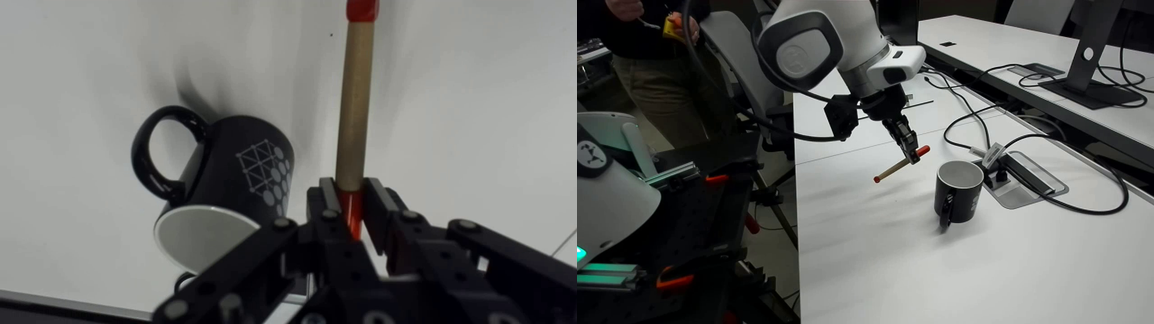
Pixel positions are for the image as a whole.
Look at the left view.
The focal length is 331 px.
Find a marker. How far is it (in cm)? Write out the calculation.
Location: (354, 107)
Opposite edges: (339, 118), (367, 119)
Span in the image = sqrt((367 - 339)^2 + (119 - 118)^2) = 28 px
Physical span ≈ 1.3 cm
Distance from the camera = focal length * physical span / span in the image = 331 * 1.3 / 28 = 15.4 cm
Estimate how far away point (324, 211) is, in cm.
13.1
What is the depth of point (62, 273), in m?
0.473
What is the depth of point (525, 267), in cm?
10.0
